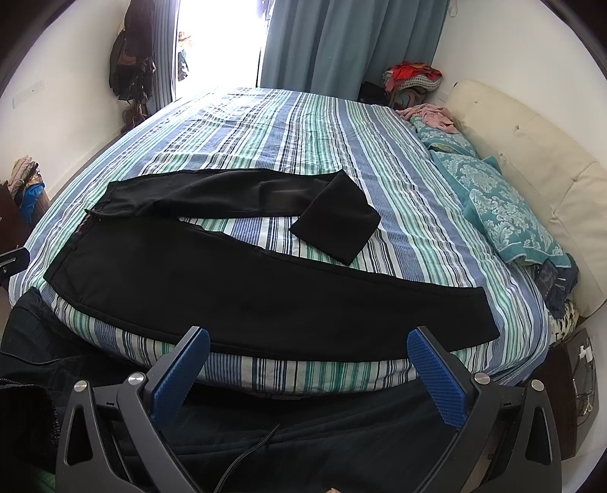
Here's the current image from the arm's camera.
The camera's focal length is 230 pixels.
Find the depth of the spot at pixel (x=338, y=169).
The spot at pixel (x=338, y=169) has a depth from the camera of 698 millimetres.
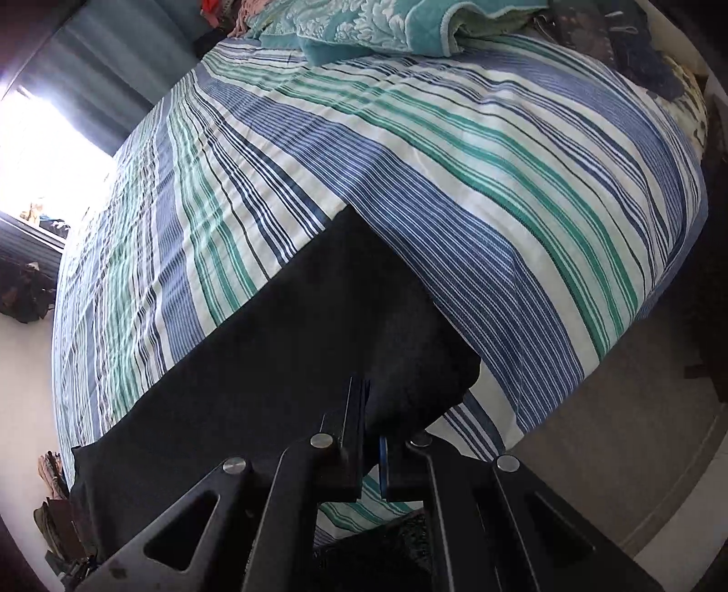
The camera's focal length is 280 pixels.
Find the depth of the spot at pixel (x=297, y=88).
The spot at pixel (x=297, y=88) has a depth from the camera of 283 millimetres.
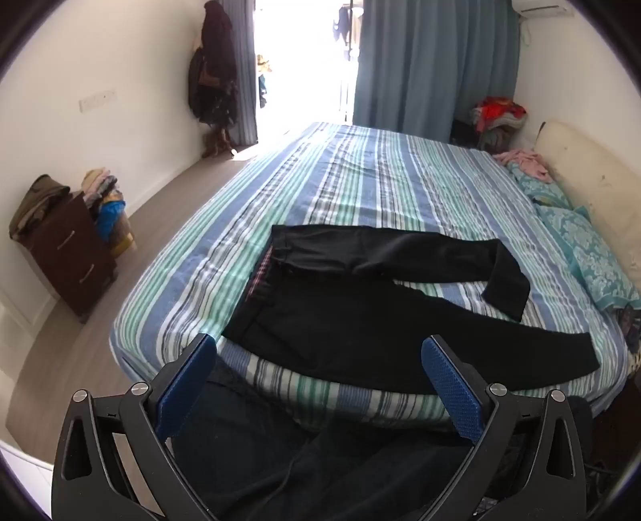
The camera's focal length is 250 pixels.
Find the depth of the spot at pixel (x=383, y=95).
The spot at pixel (x=383, y=95) has a depth from the camera of 2029 millimetres.
